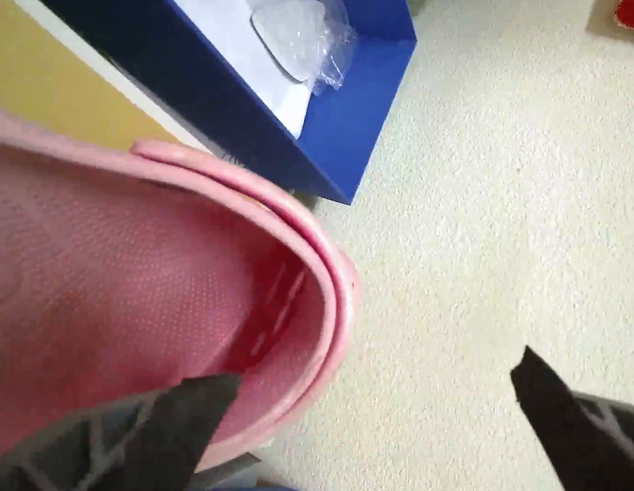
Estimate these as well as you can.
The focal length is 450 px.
Has the surface at [355, 157] got more than 50 cm of space between it and the camera? (Y/N)
=> N.
is the camera less than 20 cm away from the surface at [399, 167]
(Y/N)
=> N.
distance camera the surface at [310, 427]
=> 37.5 cm.
Depth reading at the surface at [559, 340]?
=> 31.9 cm.
The surface at [278, 103] — depth?
=> 37.3 cm.
Checking: how far is the surface at [423, 50] from my camera right now?
=> 46.6 cm.
